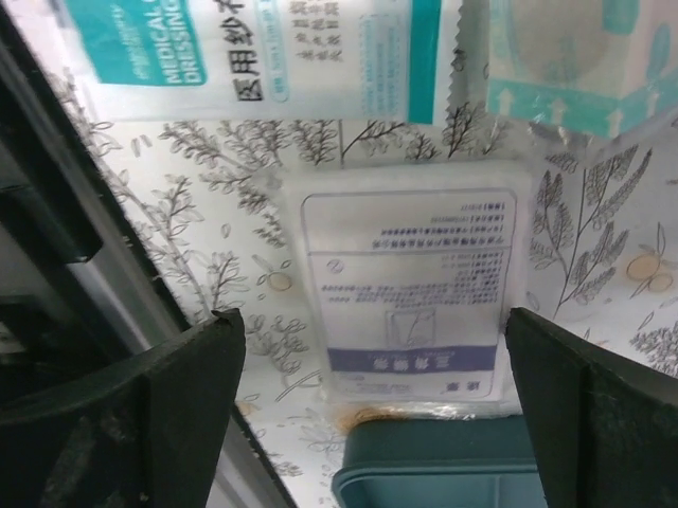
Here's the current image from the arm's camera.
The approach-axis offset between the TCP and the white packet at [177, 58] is 4 cm.
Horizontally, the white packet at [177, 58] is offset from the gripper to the left.
